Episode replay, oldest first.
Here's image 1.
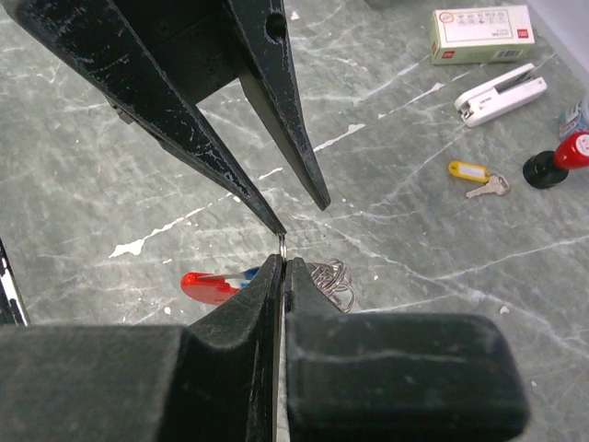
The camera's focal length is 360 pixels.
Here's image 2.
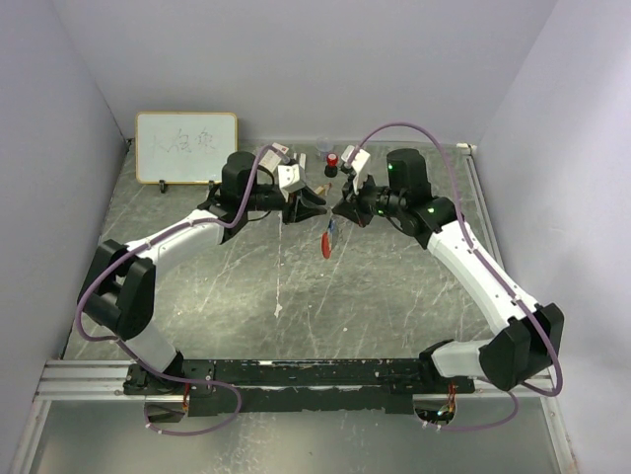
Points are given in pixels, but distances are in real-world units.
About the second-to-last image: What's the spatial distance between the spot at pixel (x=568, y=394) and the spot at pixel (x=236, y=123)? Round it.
Approximately 46 cm.
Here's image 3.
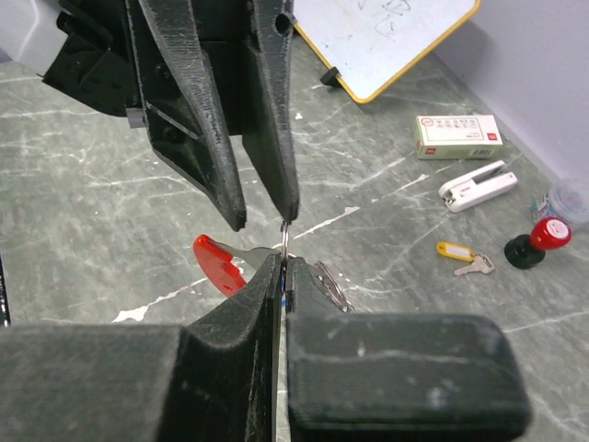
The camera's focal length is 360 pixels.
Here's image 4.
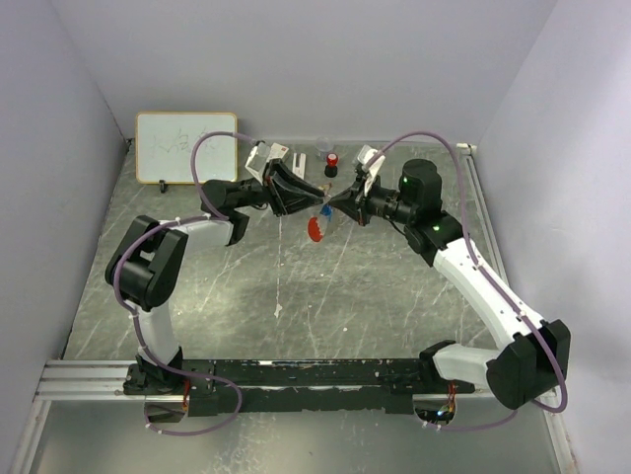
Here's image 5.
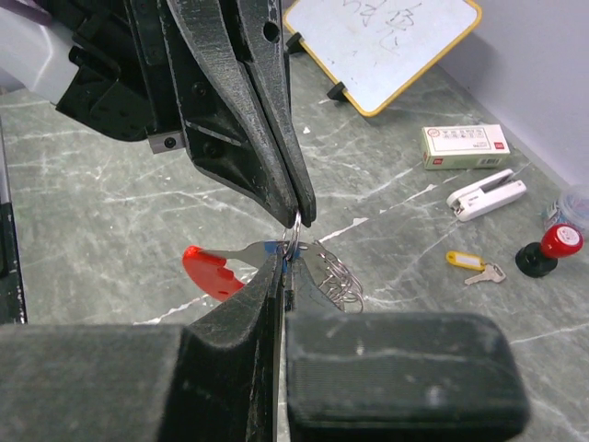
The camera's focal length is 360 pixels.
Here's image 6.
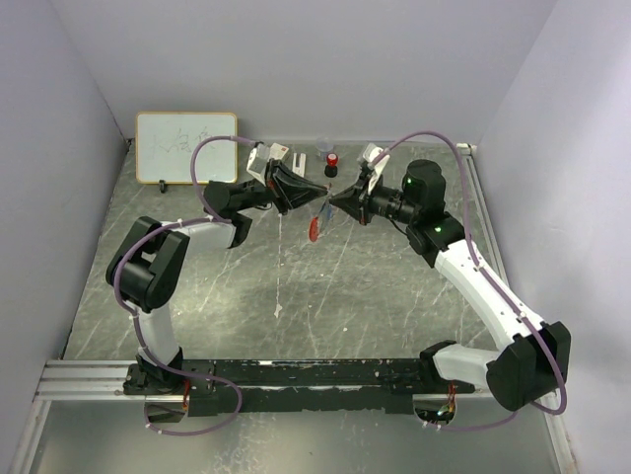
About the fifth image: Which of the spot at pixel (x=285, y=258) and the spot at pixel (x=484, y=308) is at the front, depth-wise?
The spot at pixel (x=285, y=258) is closest.
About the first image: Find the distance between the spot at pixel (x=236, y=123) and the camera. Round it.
Looks like 44 cm.
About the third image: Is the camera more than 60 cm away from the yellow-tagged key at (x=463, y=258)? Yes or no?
No
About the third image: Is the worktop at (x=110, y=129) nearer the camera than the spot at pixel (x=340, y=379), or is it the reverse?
Looks like the spot at pixel (x=340, y=379).
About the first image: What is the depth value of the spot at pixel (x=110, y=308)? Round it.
Maybe 38 cm.
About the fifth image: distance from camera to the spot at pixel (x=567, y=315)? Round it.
Somewhere near 42 cm.
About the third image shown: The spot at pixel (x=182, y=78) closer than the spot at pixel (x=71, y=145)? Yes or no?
Yes
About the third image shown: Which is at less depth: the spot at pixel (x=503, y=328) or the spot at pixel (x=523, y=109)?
It's the spot at pixel (x=503, y=328).
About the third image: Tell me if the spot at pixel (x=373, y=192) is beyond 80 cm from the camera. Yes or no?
No
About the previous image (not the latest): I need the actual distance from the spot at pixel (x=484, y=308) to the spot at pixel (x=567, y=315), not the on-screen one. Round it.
roughly 10 cm
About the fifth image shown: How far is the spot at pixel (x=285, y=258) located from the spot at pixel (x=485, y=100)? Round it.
Roughly 60 cm.
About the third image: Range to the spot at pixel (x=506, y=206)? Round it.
49 cm or so.
